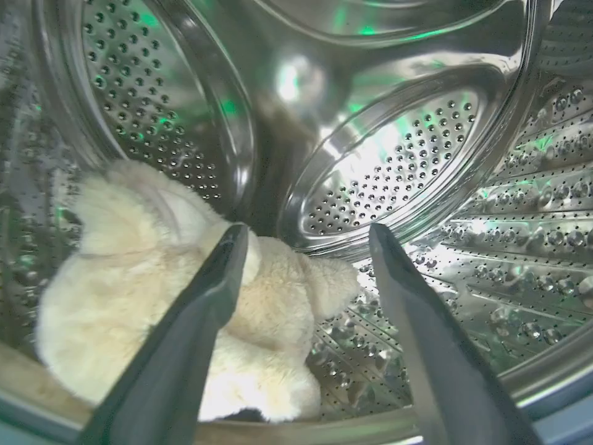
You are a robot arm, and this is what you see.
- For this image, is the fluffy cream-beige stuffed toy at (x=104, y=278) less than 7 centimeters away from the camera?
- No
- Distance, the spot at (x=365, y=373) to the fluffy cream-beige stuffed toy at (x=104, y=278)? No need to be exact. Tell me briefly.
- Close to 18 centimeters.
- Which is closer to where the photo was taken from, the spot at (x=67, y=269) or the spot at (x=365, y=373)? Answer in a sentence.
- The closer one is the spot at (x=67, y=269).
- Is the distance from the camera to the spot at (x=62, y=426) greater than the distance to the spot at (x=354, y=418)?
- No
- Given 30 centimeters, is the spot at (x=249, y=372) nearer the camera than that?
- Yes
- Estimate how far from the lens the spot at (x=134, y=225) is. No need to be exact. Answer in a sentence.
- It's about 18 centimeters away.
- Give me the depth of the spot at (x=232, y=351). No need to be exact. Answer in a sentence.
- It's 18 centimeters away.
